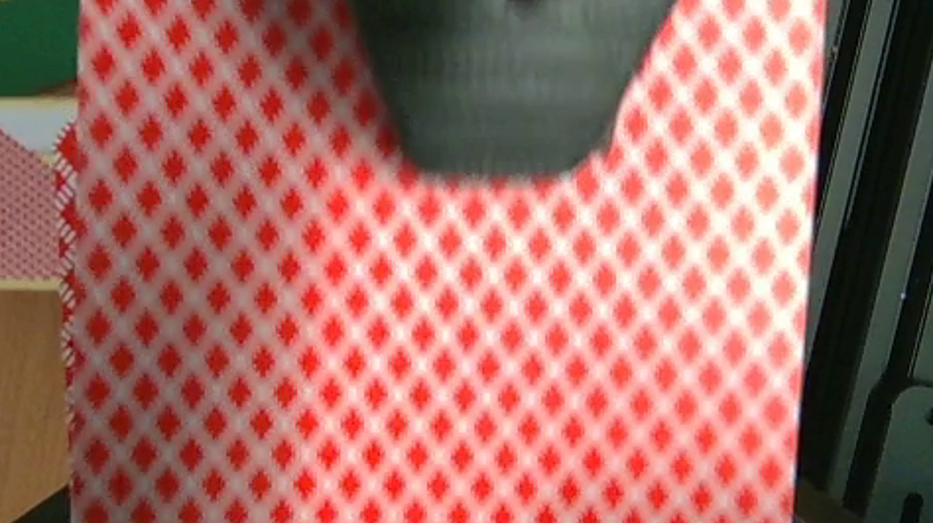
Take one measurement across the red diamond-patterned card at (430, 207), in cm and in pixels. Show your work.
True size ≈ 6.2 cm
Endpoints: (68, 201), (810, 215)
Size in the image = √((810 - 68)² + (215 - 201)²) = 742 px
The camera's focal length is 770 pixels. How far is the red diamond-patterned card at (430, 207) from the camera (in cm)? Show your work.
Depth = focal length × true size / size in the image = 770 × 6.2 / 742 = 6.4 cm
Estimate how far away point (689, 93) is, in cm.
6.5
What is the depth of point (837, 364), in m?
0.275
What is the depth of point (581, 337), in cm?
6.5
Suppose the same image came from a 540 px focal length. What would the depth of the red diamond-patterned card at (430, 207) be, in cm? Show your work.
Depth = focal length × true size / size in the image = 540 × 6.2 / 742 = 4.5 cm
